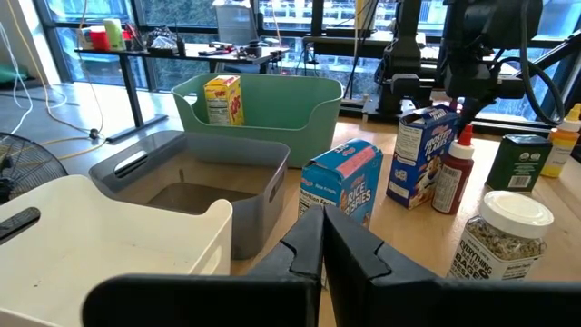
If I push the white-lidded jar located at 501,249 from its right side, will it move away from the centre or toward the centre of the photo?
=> Toward the centre
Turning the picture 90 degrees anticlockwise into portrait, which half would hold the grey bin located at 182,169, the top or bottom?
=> Bottom
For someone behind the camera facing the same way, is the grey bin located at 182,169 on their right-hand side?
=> No
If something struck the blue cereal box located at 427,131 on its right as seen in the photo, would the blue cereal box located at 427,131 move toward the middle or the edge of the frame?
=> The middle
